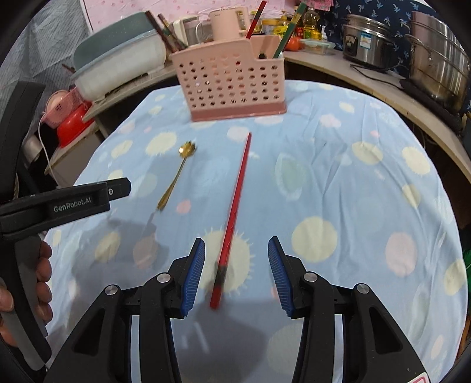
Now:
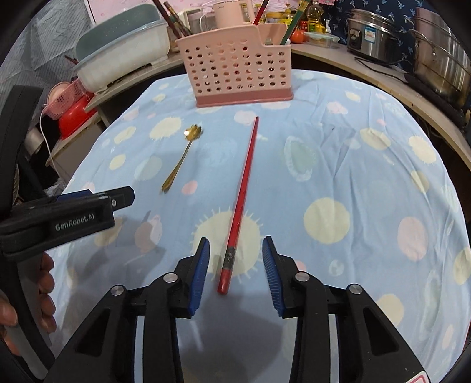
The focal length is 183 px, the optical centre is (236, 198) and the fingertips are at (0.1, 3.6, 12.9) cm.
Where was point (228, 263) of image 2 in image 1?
[220, 280]
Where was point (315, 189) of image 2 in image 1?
[304, 208]
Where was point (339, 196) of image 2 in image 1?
[328, 214]
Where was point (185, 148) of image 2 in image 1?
[180, 166]
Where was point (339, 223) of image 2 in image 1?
[326, 242]
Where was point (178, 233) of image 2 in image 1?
[173, 252]
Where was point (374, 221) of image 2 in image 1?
[362, 238]
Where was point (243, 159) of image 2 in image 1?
[235, 178]
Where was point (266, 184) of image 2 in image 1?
[256, 204]
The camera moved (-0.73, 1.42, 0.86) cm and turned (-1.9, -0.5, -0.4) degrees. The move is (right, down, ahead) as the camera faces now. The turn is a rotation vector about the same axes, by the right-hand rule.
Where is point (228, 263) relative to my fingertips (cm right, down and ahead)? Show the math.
In image 1: (220, 280)
Lens distortion: too large to triangulate
Estimated depth: about 14.1 cm
Right of the camera: about -0.7 cm
Down from the camera: about 5.3 cm
Offset = (right, down, depth) - fingertips = (-0.7, 5.3, 14.1) - (0.1, 3.6, 12.9) = (-0.8, 1.7, 1.2) cm
Between the fingers? no
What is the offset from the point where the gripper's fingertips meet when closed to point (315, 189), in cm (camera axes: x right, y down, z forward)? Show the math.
In image 1: (304, 208)
Lens distortion: too large to triangulate
Estimated depth: about 17.2 cm
Right of the camera: about 7.8 cm
Down from the camera: about -0.8 cm
Offset = (right, down, depth) - fingertips = (7.8, -0.8, 17.2) - (0.1, 3.6, 12.9) = (7.7, -4.4, 4.3) cm
Between the fingers? no
